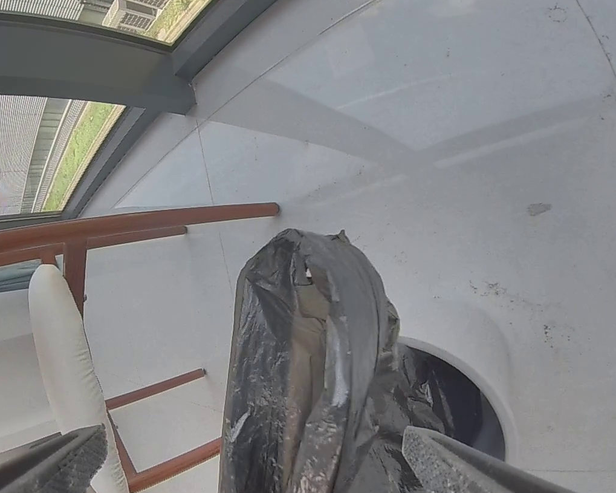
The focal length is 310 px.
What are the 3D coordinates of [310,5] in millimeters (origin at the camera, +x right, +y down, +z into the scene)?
(20, -465, 536)

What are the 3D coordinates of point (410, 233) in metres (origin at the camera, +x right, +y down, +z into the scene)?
(0.159, -0.022, 0.485)

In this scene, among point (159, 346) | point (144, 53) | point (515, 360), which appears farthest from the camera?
point (159, 346)

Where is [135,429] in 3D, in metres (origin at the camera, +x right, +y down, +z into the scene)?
(-0.893, 0.965, 1.334)

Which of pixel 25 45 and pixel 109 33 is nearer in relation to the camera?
pixel 25 45

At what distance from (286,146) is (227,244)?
272 mm

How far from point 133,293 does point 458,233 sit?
1122mm

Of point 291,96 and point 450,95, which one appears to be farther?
point 291,96

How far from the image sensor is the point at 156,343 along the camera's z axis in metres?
1.01

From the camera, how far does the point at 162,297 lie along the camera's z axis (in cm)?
95.0

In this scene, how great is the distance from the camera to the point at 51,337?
1.012 feet

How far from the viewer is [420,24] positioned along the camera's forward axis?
0.43 metres

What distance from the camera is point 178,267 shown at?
2.863ft

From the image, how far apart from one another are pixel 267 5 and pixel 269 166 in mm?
349

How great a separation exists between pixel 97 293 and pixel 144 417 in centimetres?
67.8

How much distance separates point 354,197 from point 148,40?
645 millimetres

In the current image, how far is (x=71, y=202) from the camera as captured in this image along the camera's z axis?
53.65 inches

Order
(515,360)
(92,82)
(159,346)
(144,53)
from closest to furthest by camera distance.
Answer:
(515,360)
(92,82)
(144,53)
(159,346)

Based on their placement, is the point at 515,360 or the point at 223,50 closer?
the point at 515,360

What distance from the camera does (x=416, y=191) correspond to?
47.4cm

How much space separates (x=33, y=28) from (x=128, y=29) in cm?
22.2

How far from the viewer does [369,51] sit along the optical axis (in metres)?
0.49

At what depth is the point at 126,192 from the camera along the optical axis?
40.82 inches
